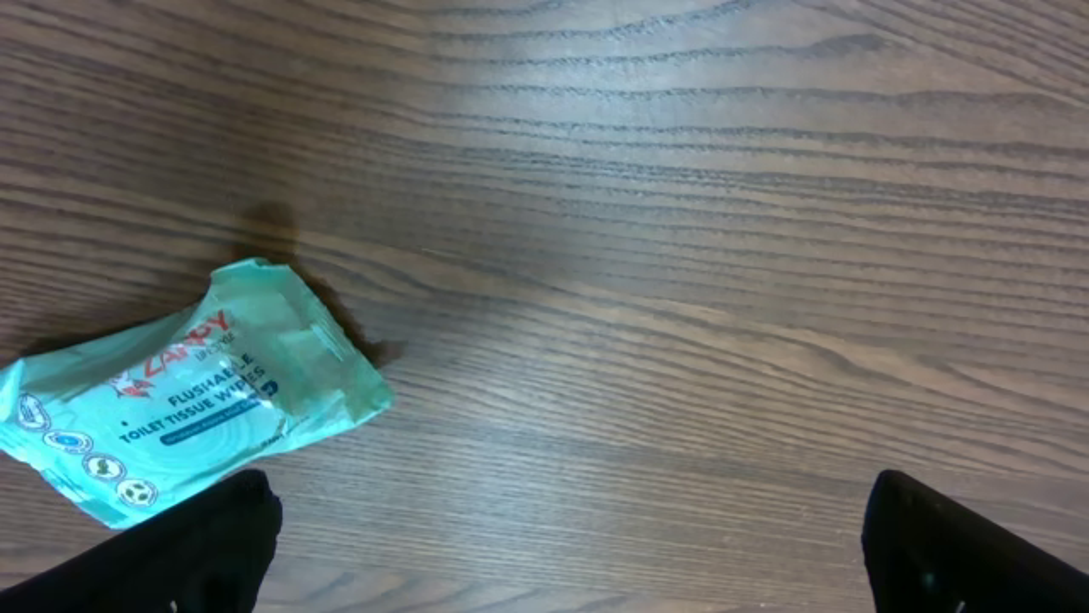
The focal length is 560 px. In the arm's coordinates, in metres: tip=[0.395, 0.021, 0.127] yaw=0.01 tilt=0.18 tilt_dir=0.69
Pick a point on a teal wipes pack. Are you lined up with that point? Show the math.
Teal wipes pack: at (188, 392)
Where the gripper would land: (496, 279)
Gap right in the picture ≈ -0.106 m
Gap up in the picture ≈ -0.027 m
Picture right, in the arm's axes = (cos(yaw), sin(yaw)) = (cos(0.01), sin(0.01)) = (1.000, 0.010)
Picture up, in the arm's axes = (-sin(yaw), cos(yaw)) = (-0.010, 1.000)
Move = gap right * picture right + gap up * picture up = -0.106 * (1.000, 0.010) + (-0.027) * (-0.010, 1.000) = (-0.106, -0.028) m
Goal = tip + move = (0.395, 0.021) + (-0.106, -0.028) = (0.289, -0.007) m
Length of the move = sqrt((-0.106)^2 + (-0.028)^2) = 0.110 m
Lined up (within 0.02 m)? 0.110 >= 0.02, so no
